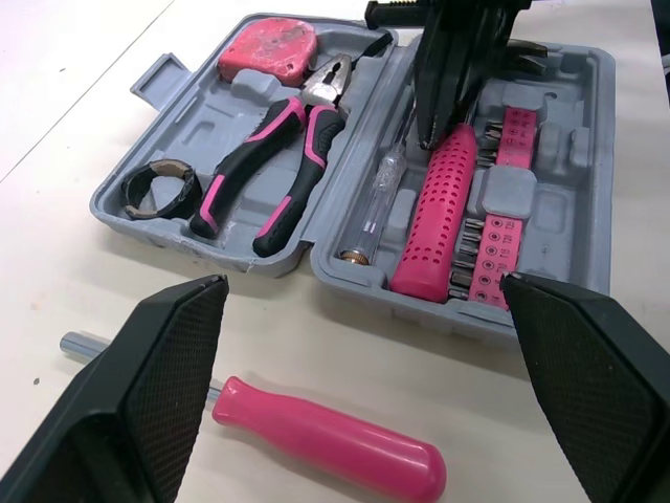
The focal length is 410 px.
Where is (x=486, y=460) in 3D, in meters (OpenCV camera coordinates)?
(0.054, 0.075, 0.146)

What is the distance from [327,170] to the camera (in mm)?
214

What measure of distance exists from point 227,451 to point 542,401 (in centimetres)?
12.2

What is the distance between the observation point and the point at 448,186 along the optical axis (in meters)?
0.190

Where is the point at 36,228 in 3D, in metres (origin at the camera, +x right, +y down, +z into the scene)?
(-0.173, -0.013, 0.235)

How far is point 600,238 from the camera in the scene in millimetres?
169

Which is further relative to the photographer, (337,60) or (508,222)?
(337,60)

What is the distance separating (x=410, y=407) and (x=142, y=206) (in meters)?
0.170

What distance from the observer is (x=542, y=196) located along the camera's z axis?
0.204 m

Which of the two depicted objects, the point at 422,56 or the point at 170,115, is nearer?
the point at 422,56

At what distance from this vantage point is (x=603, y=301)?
0.230ft

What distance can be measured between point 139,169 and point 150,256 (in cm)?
5.2

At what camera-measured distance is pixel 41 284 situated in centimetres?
21.3

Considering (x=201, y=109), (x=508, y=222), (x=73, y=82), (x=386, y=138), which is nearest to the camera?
(x=508, y=222)

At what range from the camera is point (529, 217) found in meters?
0.184

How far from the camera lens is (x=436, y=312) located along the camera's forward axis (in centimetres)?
15.8

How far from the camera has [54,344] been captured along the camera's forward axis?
193 mm

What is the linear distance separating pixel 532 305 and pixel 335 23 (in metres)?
0.262

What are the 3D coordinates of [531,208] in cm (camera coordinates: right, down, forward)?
(8.8, -2.0, 18.4)

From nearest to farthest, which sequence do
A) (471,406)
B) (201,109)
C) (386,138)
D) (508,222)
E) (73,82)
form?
(471,406) < (508,222) < (386,138) < (201,109) < (73,82)

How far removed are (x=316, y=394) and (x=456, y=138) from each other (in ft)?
0.454
